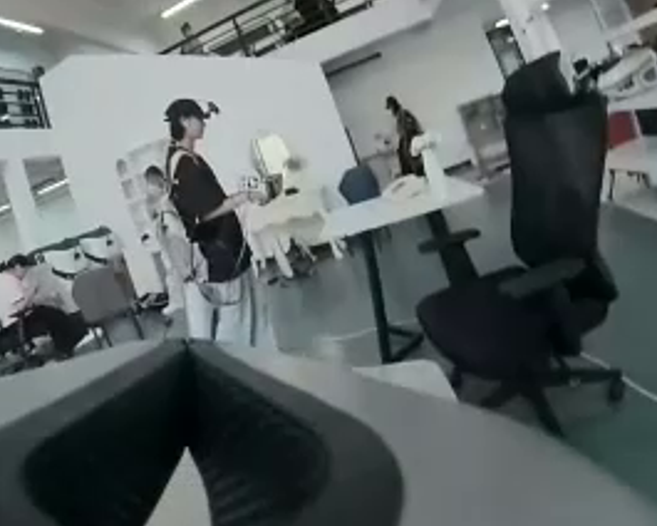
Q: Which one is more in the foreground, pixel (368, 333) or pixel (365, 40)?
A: Pixel (368, 333).
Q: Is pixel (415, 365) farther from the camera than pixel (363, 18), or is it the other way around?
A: Pixel (363, 18).
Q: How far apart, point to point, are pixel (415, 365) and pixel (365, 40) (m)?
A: 4.97 meters.
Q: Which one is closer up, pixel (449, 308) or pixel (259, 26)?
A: Pixel (449, 308).
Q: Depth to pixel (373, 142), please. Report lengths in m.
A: 5.73 meters.
